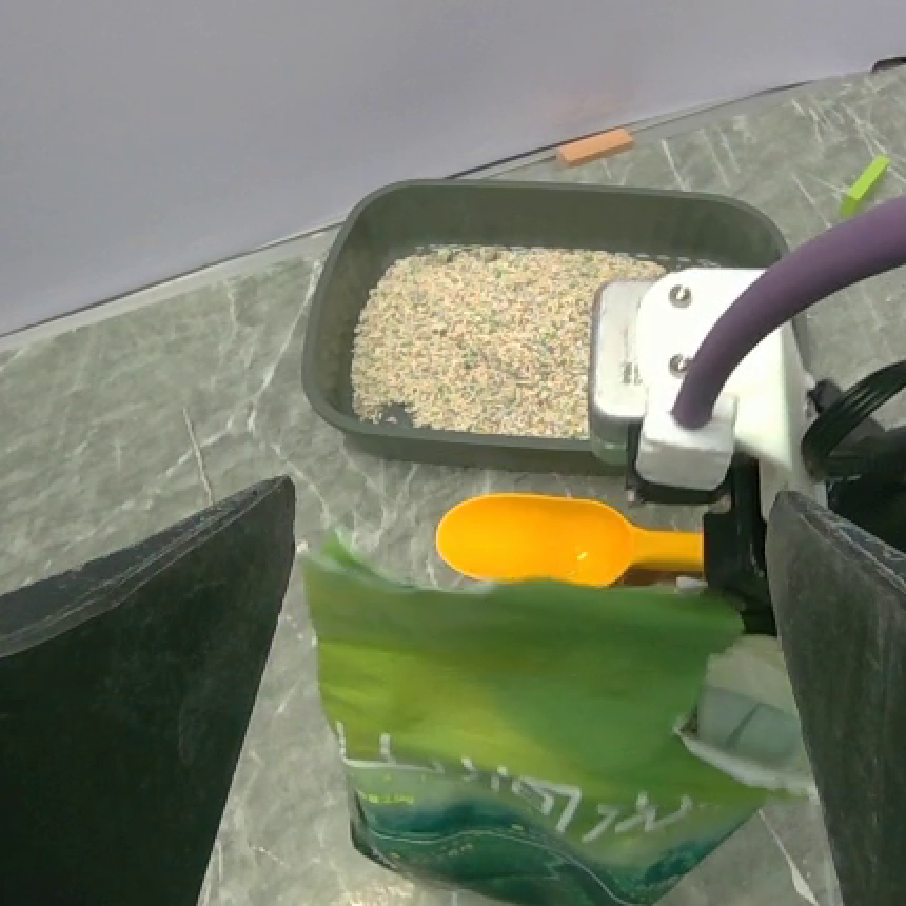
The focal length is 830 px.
- Question for the scene: gripper goes 3.7 inches ahead in its facing direction — is the orange scoop located at [580, 542] still beyond it? Reply YES or NO.
- YES
- For alignment with the orange scoop located at [580, 542], would you move the gripper left or right?
- right
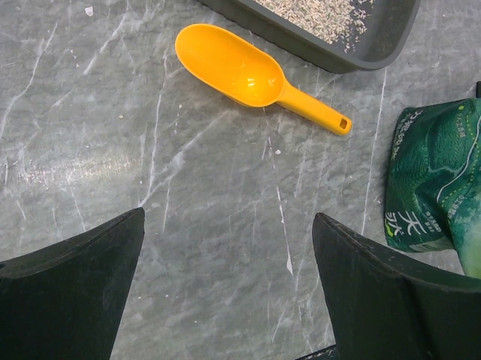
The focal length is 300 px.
- Question for the scene: gripper goes 5.8 inches ahead in its facing direction — is the green glossy bag located at [433, 193] still beyond it? Reply YES or NO.
- NO
- For alignment with the green glossy bag located at [433, 193], would you move the gripper left or right?
- right
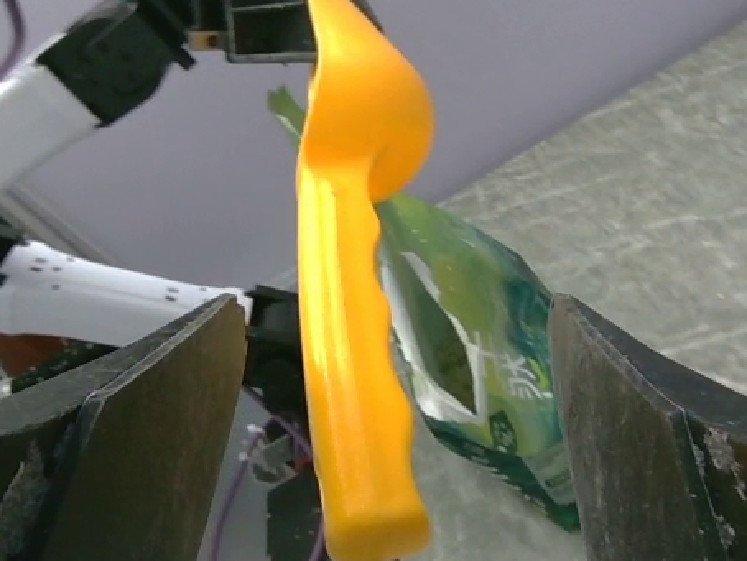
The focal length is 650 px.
- Question for the scene: gripper goes 4.4 inches ahead in its facing direction — is the scoop located at [367, 127] still beyond it? Reply YES or NO.
- NO
- For alignment with the green bag located at [469, 303], would you move the gripper left or right?
- right
